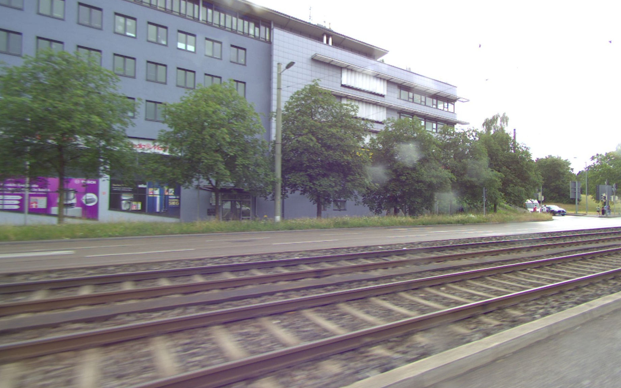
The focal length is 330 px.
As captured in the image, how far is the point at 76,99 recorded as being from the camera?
16.8 m

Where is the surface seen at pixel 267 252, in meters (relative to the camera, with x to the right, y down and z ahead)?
(-1.16, 1.53, 9.04)

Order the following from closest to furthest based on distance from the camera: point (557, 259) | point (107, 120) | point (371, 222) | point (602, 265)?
point (602, 265)
point (557, 259)
point (107, 120)
point (371, 222)

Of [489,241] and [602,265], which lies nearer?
[602,265]

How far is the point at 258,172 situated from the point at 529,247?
1721cm

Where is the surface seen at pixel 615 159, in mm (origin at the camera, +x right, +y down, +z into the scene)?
(71339, -7854, 76886)

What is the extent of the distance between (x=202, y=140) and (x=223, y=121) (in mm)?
1994

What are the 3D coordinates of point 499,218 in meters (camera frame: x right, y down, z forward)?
(19.10, 2.41, 33.20)

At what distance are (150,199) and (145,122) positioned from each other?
22.3ft

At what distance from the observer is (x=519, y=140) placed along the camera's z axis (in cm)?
4258

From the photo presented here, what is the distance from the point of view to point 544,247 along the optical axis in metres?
10.9

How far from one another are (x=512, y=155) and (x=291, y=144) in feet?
98.1

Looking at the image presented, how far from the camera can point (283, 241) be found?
1279 cm

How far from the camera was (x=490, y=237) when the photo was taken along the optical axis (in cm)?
1436

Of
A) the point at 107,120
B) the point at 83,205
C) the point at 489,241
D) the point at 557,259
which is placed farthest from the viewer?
the point at 83,205

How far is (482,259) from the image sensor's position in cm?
855

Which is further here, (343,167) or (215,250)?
(343,167)

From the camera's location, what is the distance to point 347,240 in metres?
13.0

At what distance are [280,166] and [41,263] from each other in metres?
18.6

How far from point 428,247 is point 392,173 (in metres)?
18.5

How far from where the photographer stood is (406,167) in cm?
2876

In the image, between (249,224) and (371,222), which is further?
(371,222)

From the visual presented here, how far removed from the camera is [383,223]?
24898mm
